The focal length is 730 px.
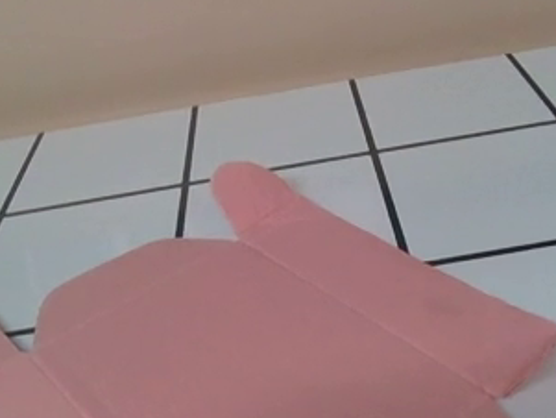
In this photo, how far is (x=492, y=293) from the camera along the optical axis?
0.28 meters

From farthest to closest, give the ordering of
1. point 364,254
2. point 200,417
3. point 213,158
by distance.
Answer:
1. point 213,158
2. point 364,254
3. point 200,417

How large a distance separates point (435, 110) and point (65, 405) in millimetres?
255

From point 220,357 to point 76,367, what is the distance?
2.25 inches

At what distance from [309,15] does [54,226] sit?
21.2 centimetres

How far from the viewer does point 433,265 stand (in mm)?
296

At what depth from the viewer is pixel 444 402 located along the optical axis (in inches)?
9.27

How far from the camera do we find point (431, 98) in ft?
1.39

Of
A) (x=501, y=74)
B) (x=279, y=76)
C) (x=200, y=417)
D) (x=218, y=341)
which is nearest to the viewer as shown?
(x=200, y=417)

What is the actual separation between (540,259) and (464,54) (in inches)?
9.24

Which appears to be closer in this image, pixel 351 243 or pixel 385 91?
pixel 351 243

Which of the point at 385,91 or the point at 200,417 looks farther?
the point at 385,91

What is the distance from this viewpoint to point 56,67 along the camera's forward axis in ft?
1.61

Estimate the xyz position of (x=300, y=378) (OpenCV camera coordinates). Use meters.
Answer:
(0.008, 0.060, 0.256)

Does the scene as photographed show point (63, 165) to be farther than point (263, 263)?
Yes

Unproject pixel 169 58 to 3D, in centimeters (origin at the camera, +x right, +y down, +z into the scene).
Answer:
(-7.0, -9.8, 48.7)

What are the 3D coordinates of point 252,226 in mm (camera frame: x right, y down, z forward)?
(-12, 8, 344)

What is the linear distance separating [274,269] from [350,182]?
2.87 inches

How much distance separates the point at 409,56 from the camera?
48.8 cm

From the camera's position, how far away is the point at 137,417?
0.26m

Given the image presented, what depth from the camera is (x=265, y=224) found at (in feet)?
1.13

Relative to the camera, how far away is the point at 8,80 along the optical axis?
494 mm

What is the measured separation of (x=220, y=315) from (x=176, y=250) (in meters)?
0.06
